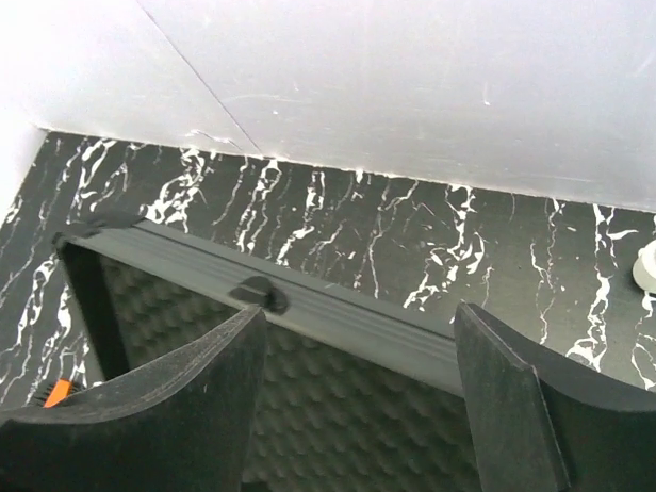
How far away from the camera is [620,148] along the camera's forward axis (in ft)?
1.028

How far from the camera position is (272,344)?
0.274 meters

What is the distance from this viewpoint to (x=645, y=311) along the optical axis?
1.127 ft

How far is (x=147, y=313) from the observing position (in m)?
0.331

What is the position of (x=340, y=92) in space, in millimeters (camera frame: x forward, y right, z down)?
(368, 10, -122)

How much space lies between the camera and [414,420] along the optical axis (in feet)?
0.792

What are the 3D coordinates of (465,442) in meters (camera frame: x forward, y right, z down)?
(0.230, 0.071, 0.101)

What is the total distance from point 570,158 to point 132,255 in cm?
31.5

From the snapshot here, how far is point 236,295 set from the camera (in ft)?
0.758

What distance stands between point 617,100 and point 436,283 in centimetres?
20.5

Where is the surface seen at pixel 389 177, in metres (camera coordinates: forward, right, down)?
(0.468, 0.063, -0.070)

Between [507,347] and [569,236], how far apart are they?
33.5 centimetres

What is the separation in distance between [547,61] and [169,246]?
0.815 ft

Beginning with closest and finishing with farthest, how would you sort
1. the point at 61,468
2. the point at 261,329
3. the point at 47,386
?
the point at 61,468 < the point at 261,329 < the point at 47,386

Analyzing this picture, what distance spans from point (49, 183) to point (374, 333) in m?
0.598

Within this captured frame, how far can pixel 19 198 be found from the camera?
65.9 centimetres

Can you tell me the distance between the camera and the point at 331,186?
0.488m

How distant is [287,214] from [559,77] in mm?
298

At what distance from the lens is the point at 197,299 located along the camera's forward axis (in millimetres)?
291

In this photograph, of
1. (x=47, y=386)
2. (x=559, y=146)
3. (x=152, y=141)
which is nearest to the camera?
(x=559, y=146)

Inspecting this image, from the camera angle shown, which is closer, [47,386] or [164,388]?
[164,388]

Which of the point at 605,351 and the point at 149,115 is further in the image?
the point at 149,115

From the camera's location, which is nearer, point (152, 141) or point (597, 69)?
point (597, 69)
